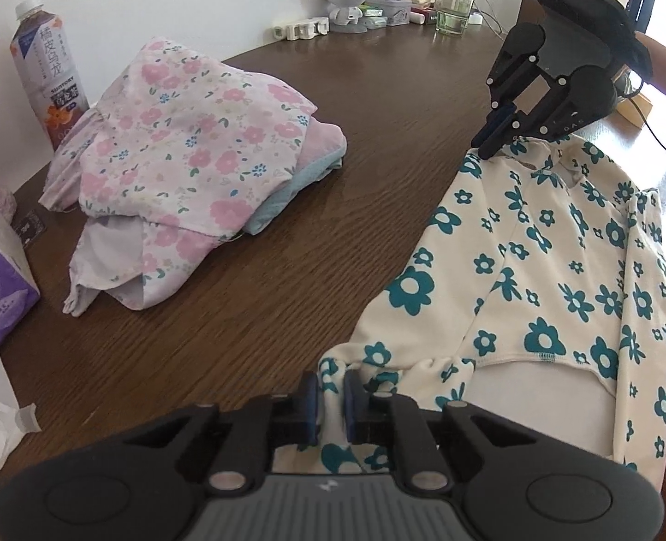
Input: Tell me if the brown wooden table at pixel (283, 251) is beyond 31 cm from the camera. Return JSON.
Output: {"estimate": false}
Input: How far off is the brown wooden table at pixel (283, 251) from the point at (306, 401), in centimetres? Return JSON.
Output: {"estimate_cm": 12.5}
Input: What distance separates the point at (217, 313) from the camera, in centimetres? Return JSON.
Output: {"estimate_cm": 19.1}
